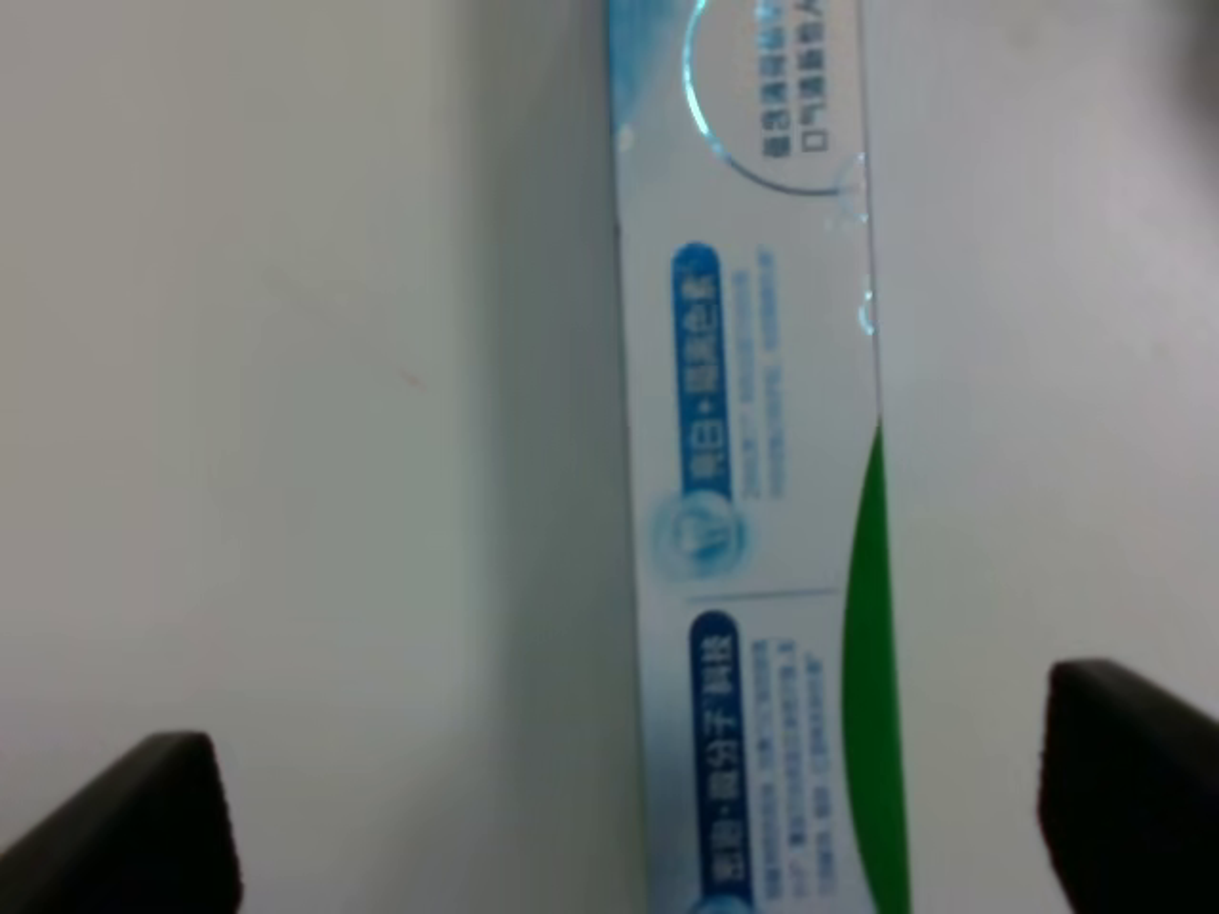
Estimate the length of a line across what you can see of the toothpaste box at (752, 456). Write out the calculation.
Physical size ~ 4.0 cm
Edges: (631, 462), (880, 451)
Size in the image = sqrt((880 - 631)**2 + (462 - 451)**2) = 249 px
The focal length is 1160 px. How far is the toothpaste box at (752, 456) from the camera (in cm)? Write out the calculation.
Depth = focal length * physical size / size in the image = 1160 * 4.0 / 249 = 18.6 cm
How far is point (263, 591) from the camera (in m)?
0.245
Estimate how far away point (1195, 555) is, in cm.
23.5
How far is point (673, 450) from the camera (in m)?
0.184
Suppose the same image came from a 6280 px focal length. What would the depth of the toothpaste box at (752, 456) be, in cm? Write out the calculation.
Depth = focal length * physical size / size in the image = 6280 * 4.0 / 249 = 100.9 cm
